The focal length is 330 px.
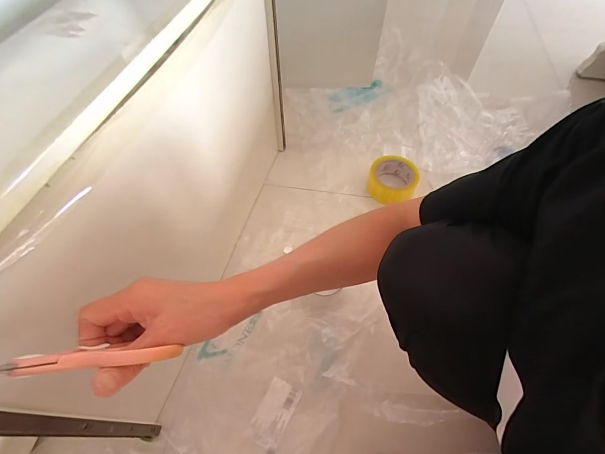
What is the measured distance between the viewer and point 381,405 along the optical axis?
49.8 centimetres

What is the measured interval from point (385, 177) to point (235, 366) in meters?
0.48

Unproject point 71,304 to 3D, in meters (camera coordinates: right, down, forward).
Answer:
(-0.197, 0.066, 0.282)

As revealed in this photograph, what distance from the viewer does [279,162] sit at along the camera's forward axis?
28.86 inches

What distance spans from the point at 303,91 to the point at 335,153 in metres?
0.17

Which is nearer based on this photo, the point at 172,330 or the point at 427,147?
the point at 172,330

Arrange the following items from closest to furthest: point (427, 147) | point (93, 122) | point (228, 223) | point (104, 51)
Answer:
point (93, 122) → point (104, 51) → point (228, 223) → point (427, 147)

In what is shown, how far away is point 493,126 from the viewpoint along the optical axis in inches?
30.95

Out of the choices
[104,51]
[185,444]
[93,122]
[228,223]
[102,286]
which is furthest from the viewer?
[228,223]

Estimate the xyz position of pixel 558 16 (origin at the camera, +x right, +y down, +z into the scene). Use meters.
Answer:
(0.855, -0.703, 1.101)

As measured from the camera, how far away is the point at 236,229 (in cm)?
63.8

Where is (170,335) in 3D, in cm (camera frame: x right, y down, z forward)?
(-9.7, 8.0, 24.3)

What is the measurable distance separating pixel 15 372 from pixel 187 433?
0.35 meters

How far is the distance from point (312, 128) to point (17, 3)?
51.7 centimetres

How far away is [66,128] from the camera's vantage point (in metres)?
0.23

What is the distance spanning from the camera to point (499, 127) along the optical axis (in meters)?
0.78

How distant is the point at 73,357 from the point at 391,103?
0.79m

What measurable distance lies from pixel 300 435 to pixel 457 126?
2.385ft

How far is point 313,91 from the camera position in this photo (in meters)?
0.75

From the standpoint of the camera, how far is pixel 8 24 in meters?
0.44

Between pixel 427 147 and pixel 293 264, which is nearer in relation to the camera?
pixel 293 264

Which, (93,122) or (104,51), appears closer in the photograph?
(93,122)

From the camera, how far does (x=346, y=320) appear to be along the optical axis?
21.90 inches
